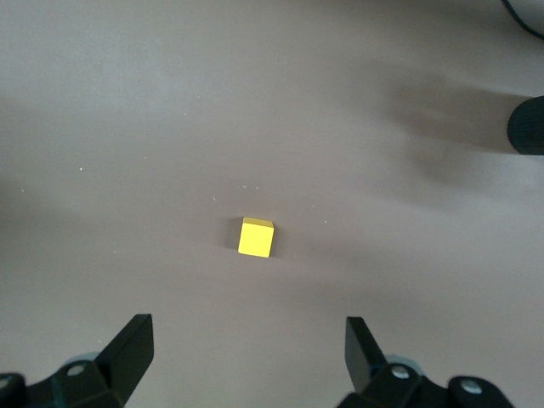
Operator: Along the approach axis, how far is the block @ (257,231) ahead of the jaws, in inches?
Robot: 13.9 inches forward.
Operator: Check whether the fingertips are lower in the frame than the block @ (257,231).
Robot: Yes.
